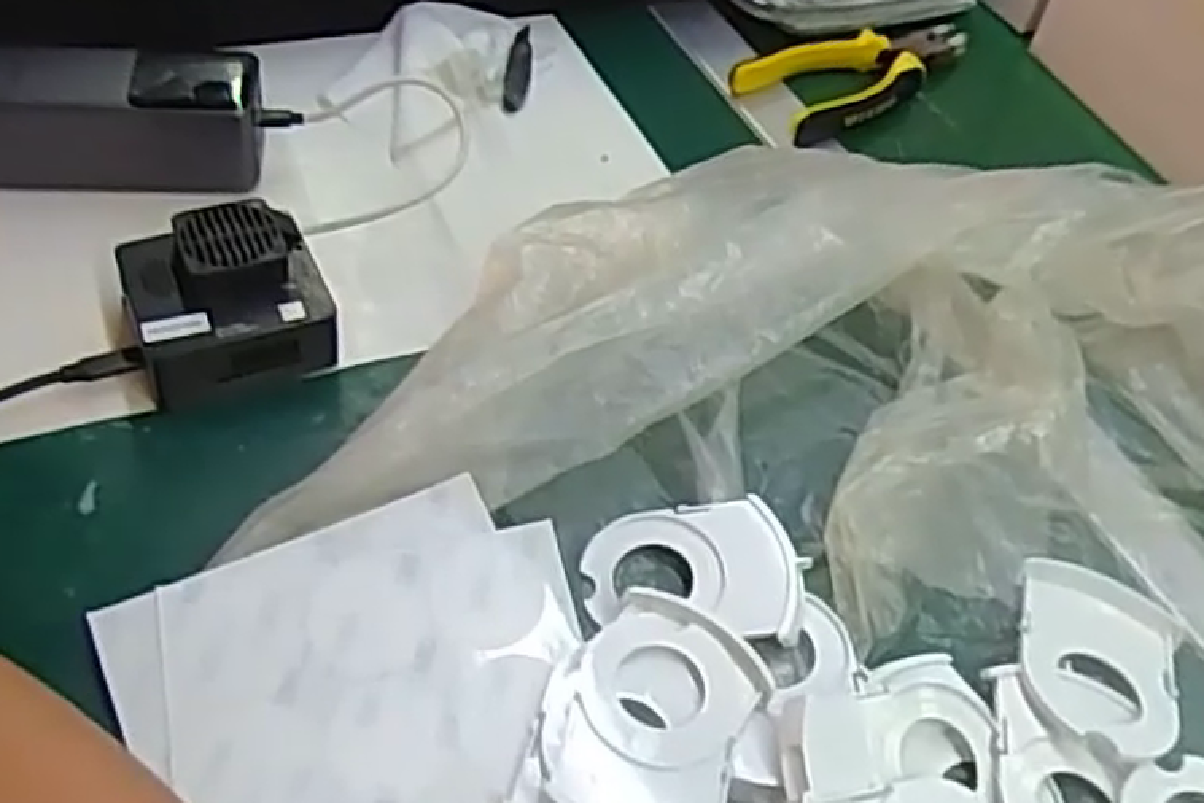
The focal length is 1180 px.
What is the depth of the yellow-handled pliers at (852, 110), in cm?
68.8
